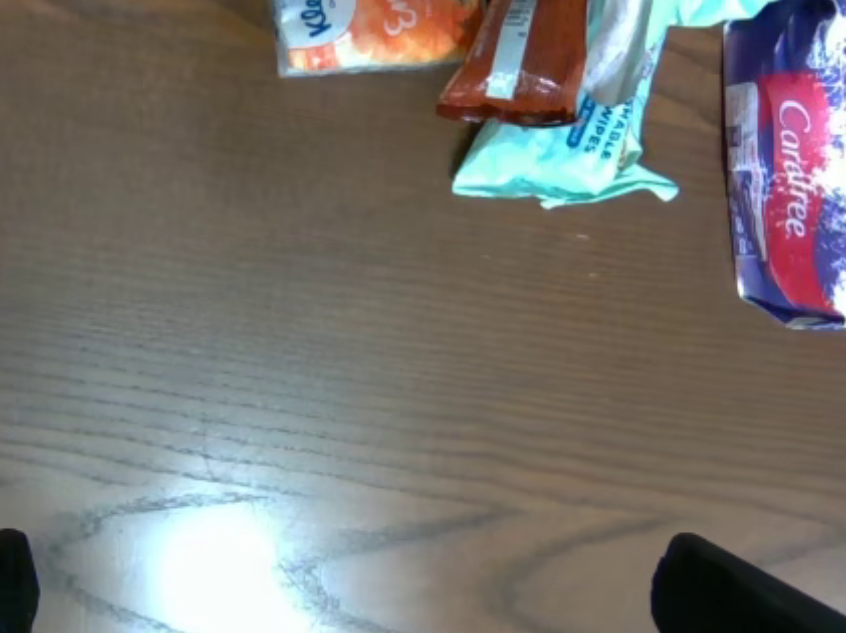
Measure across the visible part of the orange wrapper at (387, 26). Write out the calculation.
Real size ≈ 7.0 cm
Edges: (278, 26), (477, 26)
Size in pixels = 477 - 278 = 199 px
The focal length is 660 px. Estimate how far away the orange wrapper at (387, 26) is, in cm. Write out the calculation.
Depth = focal length * real size / size in pixels = 660 * 7.0 / 199 = 23.2 cm
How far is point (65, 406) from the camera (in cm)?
26.6
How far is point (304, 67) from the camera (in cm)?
22.6
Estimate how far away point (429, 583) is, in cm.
30.5
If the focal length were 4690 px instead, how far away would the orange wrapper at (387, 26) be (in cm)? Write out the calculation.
Depth = focal length * real size / size in pixels = 4690 * 7.0 / 199 = 165.0 cm
